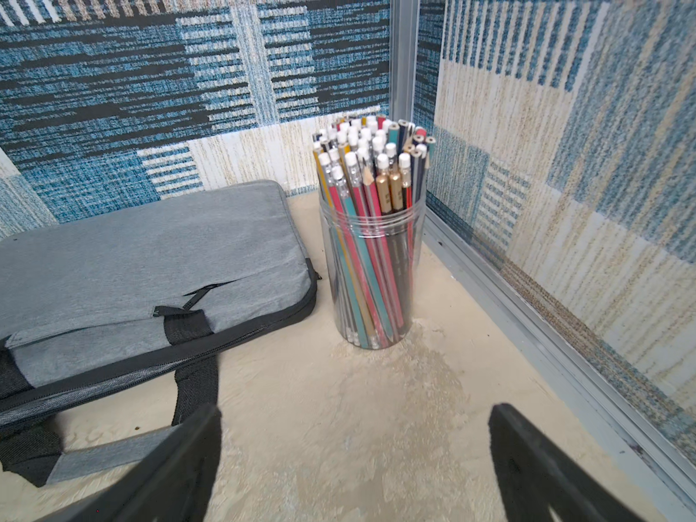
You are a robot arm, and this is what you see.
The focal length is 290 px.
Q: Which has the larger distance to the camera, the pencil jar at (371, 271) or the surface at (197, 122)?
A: The surface at (197, 122) sits farther back.
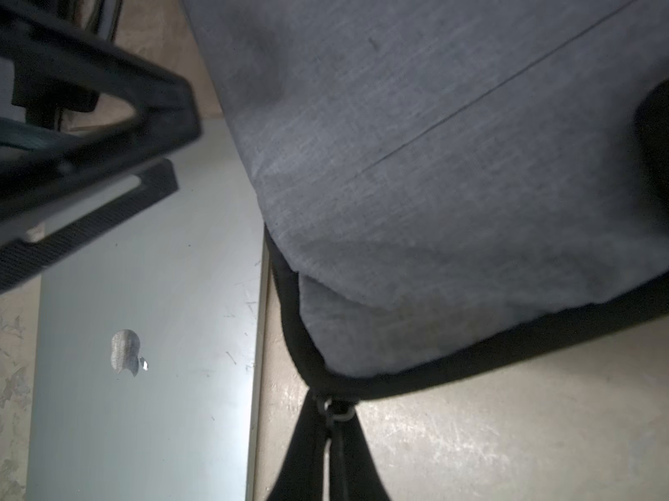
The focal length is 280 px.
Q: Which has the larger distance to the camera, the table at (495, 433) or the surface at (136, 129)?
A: The table at (495, 433) sits farther back.
